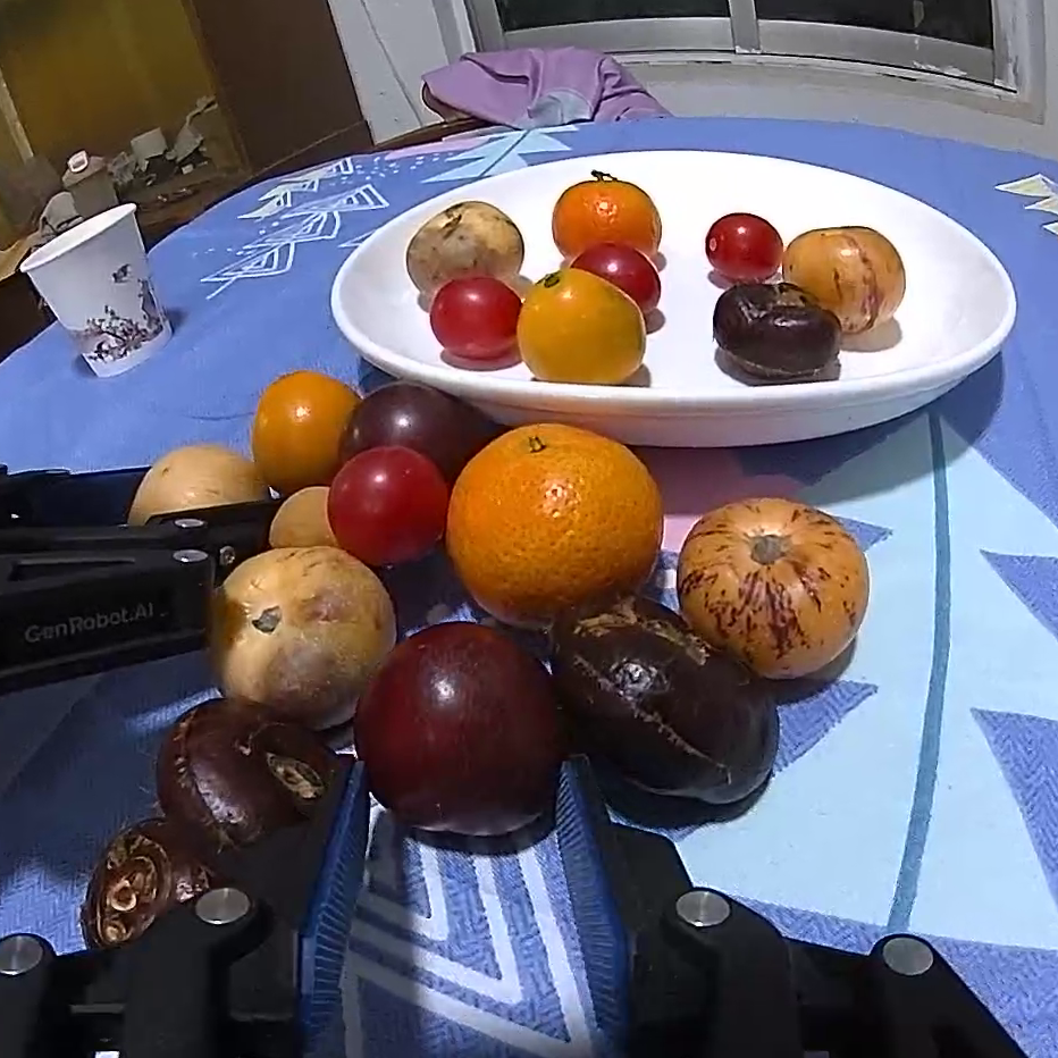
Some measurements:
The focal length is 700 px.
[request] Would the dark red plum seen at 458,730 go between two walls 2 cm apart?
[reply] No.
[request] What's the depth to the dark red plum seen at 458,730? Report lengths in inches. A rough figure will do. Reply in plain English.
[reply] Along the camera's viewing axis, the dark red plum seen at 458,730 is 4 in out.
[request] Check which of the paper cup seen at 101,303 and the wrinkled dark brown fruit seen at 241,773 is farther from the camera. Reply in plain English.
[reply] In this photo, of the paper cup seen at 101,303 and the wrinkled dark brown fruit seen at 241,773, the more distant one is the paper cup.
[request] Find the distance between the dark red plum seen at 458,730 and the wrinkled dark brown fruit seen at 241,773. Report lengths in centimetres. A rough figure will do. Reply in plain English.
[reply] Straight-line distance, the dark red plum seen at 458,730 to the wrinkled dark brown fruit seen at 241,773: 4 cm.
